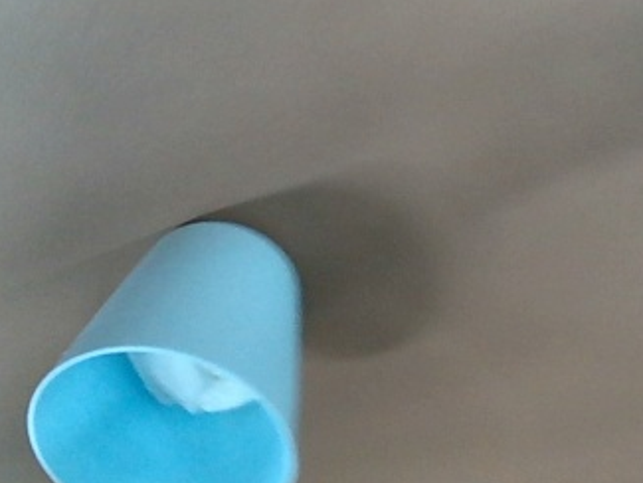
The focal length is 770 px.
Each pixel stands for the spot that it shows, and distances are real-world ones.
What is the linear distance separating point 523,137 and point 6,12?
0.167 m

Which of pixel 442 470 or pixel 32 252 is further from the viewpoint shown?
pixel 442 470

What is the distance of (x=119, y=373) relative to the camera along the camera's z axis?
256mm

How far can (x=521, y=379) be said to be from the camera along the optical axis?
298mm

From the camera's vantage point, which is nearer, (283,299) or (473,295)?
(283,299)

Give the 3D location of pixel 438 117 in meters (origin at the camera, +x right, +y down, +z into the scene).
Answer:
(0.038, -0.040, 0.243)

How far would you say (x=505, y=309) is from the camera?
11.05 inches

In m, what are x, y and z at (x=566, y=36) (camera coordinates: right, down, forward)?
(0.074, -0.061, 0.225)

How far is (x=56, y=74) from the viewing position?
0.251m

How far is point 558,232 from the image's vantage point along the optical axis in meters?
0.261

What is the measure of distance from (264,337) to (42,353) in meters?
0.140

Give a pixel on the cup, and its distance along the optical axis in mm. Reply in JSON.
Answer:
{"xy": [175, 385], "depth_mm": 262}

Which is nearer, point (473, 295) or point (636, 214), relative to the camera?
point (636, 214)

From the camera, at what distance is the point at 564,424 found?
1.013 feet

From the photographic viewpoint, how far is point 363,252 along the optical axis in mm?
273

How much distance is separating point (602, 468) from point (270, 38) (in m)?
0.225

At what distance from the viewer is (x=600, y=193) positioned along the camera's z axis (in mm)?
251

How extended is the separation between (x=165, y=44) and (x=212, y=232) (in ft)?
0.210
